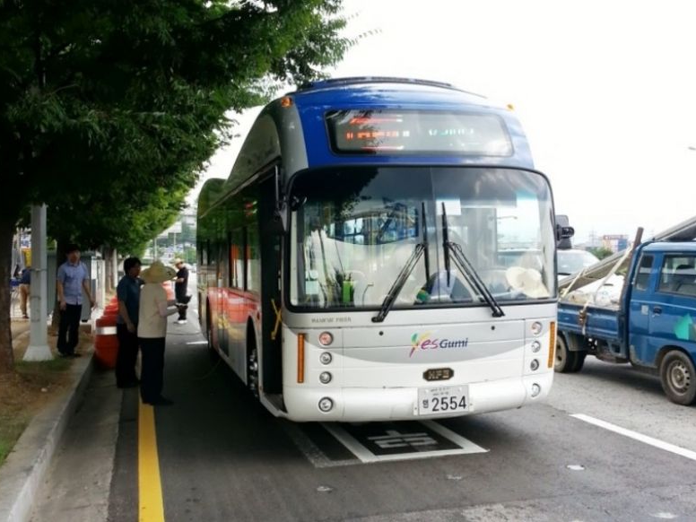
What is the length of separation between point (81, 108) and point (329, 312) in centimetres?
330

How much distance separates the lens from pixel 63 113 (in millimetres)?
6660

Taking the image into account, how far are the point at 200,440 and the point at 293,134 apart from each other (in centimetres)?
310

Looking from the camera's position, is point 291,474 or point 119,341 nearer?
point 291,474

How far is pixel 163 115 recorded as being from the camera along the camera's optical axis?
7.34 meters

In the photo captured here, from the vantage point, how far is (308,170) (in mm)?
6039

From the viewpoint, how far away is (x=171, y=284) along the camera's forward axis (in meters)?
30.8

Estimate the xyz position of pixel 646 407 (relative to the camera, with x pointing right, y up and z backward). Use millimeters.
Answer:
(3485, -1714, -8508)

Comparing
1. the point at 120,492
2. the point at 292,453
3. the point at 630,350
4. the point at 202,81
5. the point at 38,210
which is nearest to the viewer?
the point at 120,492

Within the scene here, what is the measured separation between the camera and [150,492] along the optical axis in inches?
217

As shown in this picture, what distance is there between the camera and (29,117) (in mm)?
6594

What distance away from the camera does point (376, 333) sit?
600 centimetres

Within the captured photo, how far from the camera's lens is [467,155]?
6.43 m

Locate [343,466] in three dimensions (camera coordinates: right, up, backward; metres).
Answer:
(-0.04, -1.73, -6.12)

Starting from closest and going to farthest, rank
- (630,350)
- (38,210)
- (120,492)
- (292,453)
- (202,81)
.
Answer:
(120,492), (292,453), (202,81), (630,350), (38,210)

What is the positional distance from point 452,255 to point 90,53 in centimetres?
458

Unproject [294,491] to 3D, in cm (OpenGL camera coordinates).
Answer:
(-40, -174, -552)

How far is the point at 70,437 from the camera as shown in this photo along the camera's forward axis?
7320 millimetres

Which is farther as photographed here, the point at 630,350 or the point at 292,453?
the point at 630,350

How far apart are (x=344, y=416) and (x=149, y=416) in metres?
3.13

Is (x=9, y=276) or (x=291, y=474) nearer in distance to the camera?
(x=291, y=474)

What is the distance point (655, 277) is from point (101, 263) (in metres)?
23.9

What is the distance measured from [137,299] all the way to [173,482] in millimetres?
4371
